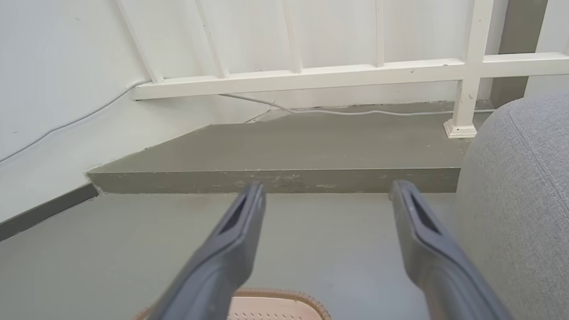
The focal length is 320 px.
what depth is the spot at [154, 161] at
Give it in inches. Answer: 36.5
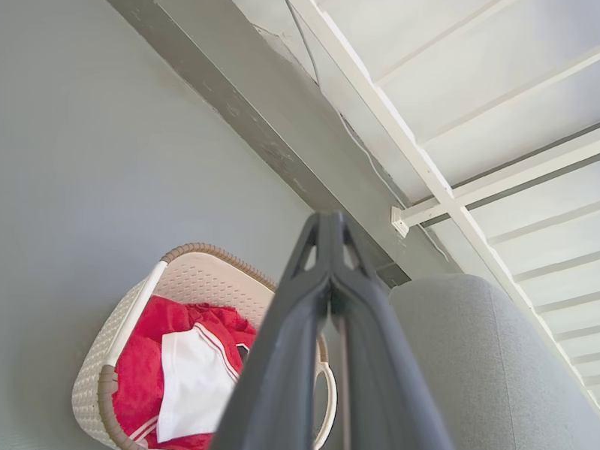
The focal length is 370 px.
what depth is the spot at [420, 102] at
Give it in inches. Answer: 38.9
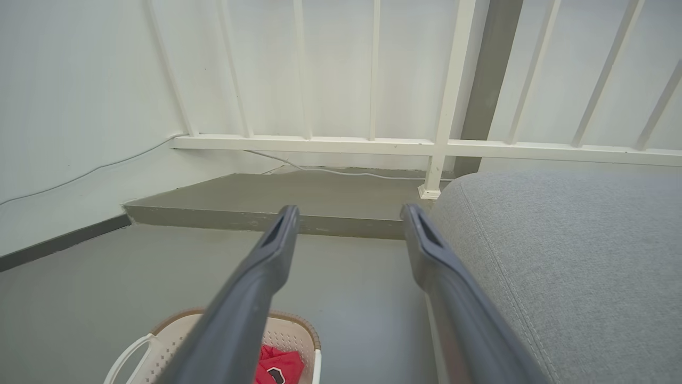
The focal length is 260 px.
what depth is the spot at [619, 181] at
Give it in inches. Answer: 14.6
